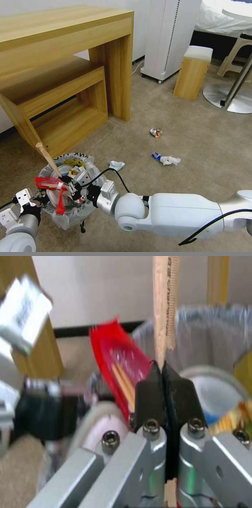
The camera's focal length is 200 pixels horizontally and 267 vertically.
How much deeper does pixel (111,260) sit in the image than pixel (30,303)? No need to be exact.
approx. 82 centimeters
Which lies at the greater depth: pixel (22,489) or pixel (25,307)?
pixel (22,489)
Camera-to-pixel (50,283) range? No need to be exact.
approx. 110 centimeters
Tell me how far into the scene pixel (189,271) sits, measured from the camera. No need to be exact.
approx. 89 centimeters
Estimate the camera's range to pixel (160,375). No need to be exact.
approx. 13 centimeters
